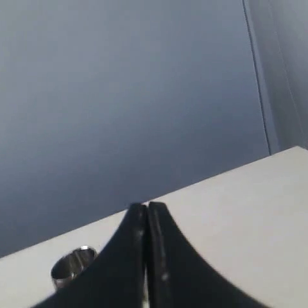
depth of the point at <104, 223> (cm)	69.0
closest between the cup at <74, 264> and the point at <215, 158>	cup at <74, 264>
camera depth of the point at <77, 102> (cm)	84.4
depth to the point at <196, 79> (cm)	90.3
